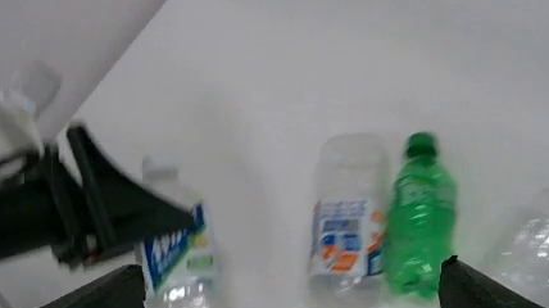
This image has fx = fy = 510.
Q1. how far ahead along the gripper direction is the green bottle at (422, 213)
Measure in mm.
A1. 191 millimeters

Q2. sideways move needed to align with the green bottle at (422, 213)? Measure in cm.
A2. 10.2 centimeters right

